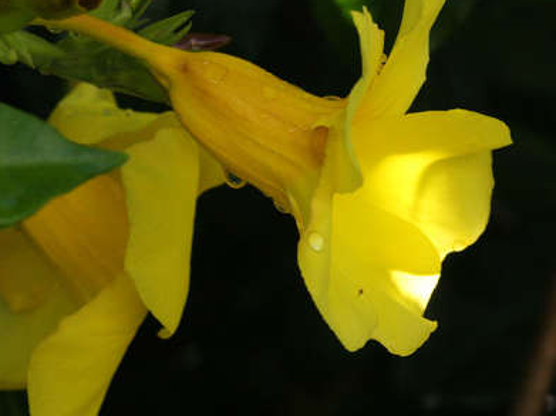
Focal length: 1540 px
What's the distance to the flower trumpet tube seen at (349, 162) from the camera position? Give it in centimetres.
Roughly 22.3 centimetres from the viewpoint.

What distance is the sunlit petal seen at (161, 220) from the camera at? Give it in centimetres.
The camera is 24.1 centimetres from the sunlit petal seen at (161, 220).

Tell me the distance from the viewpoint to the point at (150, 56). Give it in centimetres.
It's roughly 24.4 centimetres from the lens.

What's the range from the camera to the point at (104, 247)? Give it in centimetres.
Depth: 26.5 centimetres.

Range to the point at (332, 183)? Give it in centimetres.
23.2 centimetres.

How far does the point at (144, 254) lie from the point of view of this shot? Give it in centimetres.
Somewhere near 23.7 centimetres.

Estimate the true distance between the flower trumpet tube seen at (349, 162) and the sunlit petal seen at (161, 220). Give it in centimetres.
About 3.5 centimetres.

